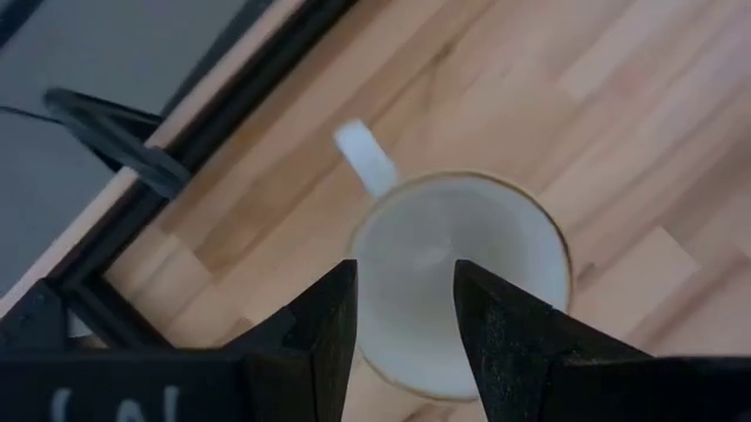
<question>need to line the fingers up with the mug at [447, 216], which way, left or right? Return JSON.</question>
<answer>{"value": "right"}</answer>
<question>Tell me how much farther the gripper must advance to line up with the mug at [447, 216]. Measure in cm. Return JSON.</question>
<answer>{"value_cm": 3.9}</answer>
